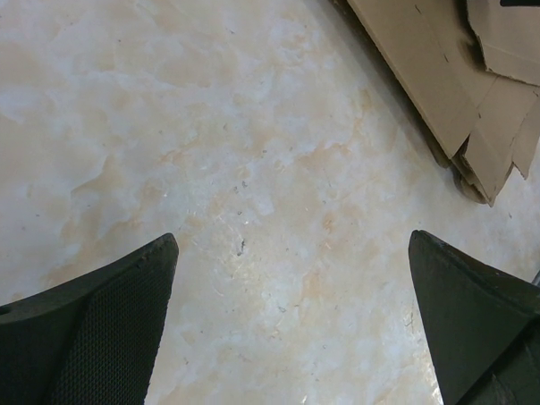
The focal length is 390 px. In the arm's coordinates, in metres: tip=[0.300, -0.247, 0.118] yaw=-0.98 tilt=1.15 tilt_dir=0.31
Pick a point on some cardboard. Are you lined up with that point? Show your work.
Cardboard: pixel (521, 33)
Going straight down, the gripper lands at: (203, 250)
Offset right in the picture: about 0.341 m
Offset up in the picture: about 0.249 m
Picture right, in the arm's axes = (cos(yaw), sin(yaw)) = (cos(-0.98), sin(-0.98)) = (0.557, -0.830)
Picture up, in the arm's axes = (-sin(yaw), cos(yaw)) = (0.830, 0.557)
Move = offset right * picture right + offset up * picture up = 0.341 * (0.557, -0.830) + 0.249 * (0.830, 0.557) = (0.397, -0.144) m
Target = tip + move = (0.300, -0.247) + (0.397, -0.144) = (0.697, -0.391) m
Length of the move = sqrt(0.397^2 + (-0.144)^2) = 0.422 m
Lined up (within 0.02 m)? 0.422 >= 0.02, so no
